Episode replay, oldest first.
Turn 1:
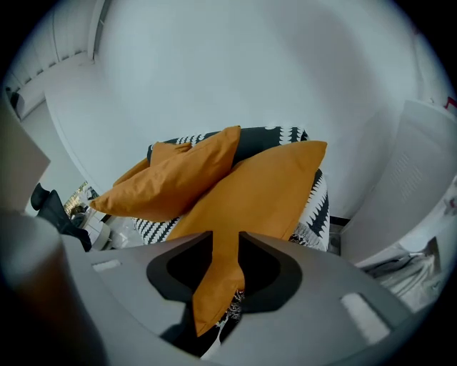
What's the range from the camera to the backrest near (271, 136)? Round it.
0.40 m

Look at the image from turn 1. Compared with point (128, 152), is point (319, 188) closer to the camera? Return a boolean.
True

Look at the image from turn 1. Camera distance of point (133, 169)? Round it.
1.09 m

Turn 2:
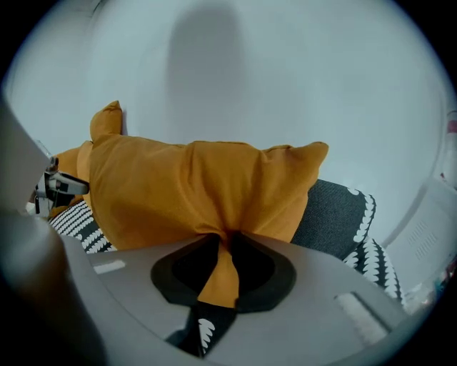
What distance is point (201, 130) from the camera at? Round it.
0.29 m

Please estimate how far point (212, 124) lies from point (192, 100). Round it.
0.10 m

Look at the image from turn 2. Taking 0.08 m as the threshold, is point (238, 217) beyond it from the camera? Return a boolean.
True

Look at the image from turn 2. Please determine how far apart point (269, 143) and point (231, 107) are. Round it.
0.13 m

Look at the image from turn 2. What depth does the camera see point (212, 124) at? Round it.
0.28 m

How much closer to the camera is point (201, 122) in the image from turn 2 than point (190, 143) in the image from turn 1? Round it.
0.33 m

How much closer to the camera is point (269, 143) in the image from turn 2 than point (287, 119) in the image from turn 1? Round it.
0.11 m

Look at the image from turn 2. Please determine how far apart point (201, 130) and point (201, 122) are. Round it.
0.02 m

